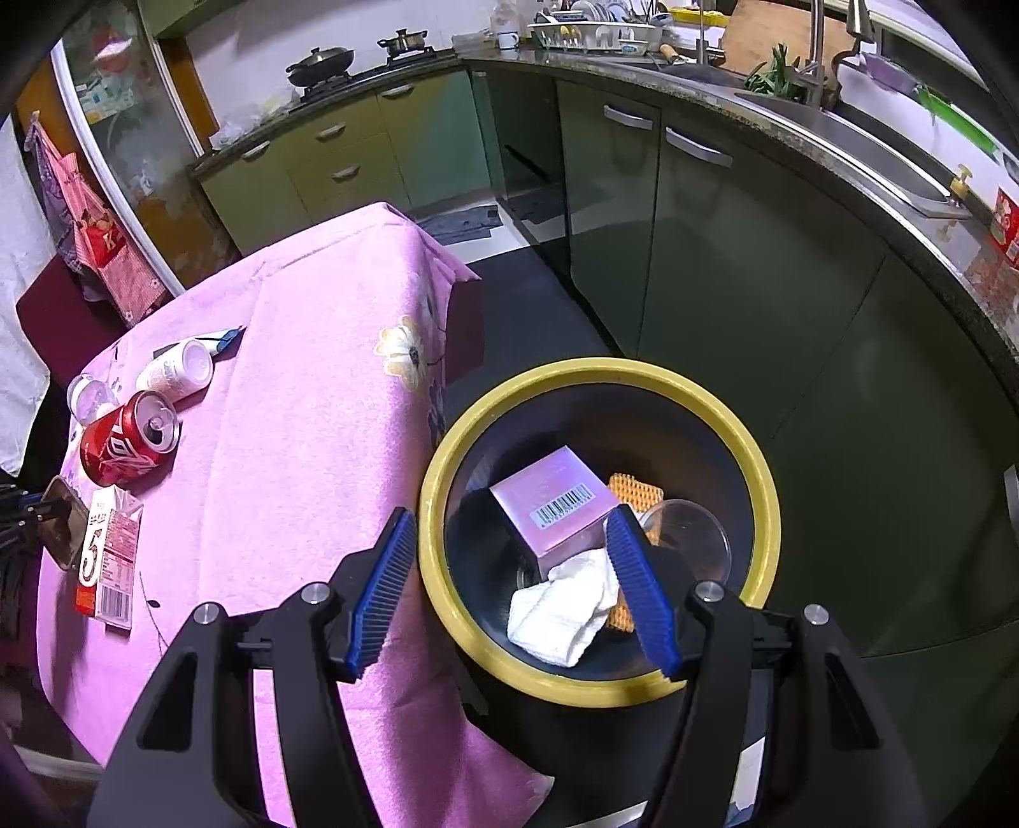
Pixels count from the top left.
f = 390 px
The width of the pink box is 0.076 m.
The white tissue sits 0.222 m from the camera.
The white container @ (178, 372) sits 0.241 m from the camera.
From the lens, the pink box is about 0.294 m away.
